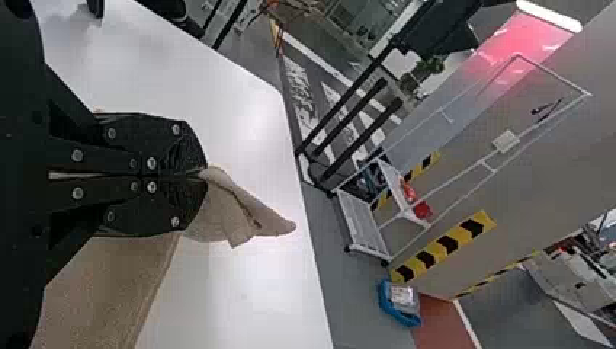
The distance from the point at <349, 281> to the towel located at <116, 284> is 1.82 m.
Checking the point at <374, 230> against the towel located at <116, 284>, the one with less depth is the towel located at <116, 284>.
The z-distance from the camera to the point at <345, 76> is 6.24 m.
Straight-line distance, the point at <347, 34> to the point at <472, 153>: 6.87 m.
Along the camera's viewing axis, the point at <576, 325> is 5.02 m out.
